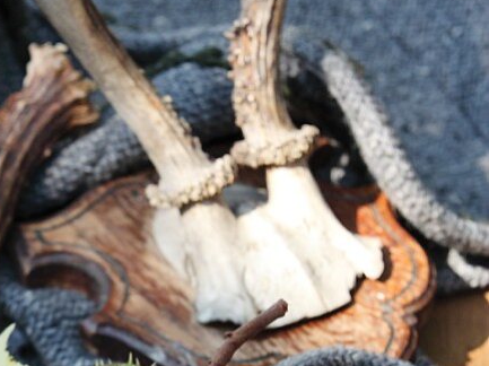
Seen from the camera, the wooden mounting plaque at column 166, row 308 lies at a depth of 99.4 cm.
